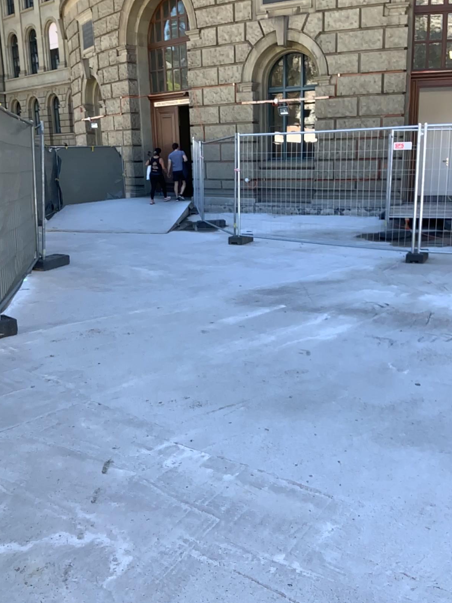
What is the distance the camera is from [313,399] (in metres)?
3.66

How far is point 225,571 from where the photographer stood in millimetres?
2092

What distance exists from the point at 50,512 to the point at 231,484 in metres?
0.76

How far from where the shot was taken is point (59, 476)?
277 cm

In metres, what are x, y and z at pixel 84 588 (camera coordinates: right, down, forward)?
(-0.47, 0.96, 2.04)

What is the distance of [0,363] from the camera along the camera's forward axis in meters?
4.43

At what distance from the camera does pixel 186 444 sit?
10.1 ft

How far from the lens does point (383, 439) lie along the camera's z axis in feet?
10.1

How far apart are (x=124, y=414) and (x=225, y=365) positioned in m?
1.04

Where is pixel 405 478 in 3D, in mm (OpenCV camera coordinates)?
(807, 796, 2689)

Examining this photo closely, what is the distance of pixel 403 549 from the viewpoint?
7.22 ft

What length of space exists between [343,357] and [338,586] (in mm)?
2548

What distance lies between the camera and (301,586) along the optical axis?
201cm

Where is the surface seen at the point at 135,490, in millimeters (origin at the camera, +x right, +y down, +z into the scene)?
(-393, 819, 2639)

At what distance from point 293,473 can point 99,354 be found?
7.35 feet

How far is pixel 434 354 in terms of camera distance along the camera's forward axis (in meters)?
4.43
